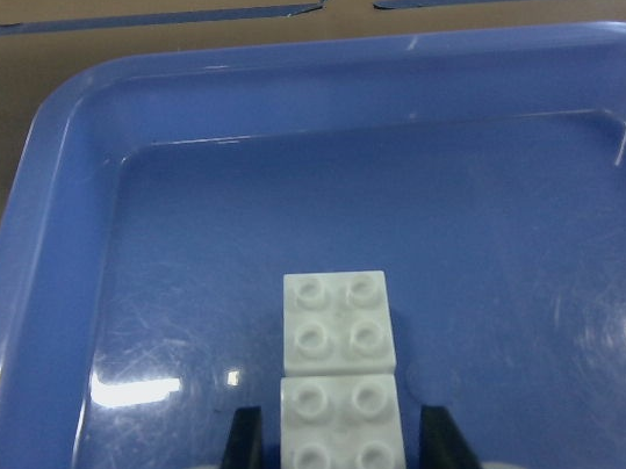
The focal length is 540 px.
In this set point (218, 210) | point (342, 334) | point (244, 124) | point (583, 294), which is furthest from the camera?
point (244, 124)

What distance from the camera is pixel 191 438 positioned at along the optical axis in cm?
16.0

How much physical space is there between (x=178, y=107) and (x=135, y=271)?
73mm

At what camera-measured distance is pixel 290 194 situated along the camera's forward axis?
216mm

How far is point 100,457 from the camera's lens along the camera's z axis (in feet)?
0.513

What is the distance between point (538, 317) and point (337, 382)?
0.078 metres

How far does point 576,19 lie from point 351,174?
164mm

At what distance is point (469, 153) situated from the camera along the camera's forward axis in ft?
0.746

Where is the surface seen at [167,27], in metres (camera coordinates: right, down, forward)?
(-0.078, -0.111, 0.289)

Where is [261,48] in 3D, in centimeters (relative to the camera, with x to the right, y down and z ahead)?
(-2.1, -7.7, 22.3)

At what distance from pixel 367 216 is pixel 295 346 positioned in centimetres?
7.2

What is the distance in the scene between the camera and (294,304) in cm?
16.4

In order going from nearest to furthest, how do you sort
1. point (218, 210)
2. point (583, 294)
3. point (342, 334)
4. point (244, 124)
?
point (342, 334) < point (583, 294) < point (218, 210) < point (244, 124)

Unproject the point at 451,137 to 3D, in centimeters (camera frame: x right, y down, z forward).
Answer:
(5.9, -4.1, 23.3)

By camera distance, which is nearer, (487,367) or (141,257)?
(487,367)

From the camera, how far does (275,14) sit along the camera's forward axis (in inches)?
11.59

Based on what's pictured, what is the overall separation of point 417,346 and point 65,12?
0.873ft

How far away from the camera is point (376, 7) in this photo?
29.6cm

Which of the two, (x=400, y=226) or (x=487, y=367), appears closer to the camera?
(x=487, y=367)

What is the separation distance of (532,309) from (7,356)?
0.163m

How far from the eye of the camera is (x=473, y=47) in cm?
22.2

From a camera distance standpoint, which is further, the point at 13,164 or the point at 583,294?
the point at 13,164

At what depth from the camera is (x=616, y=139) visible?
230mm
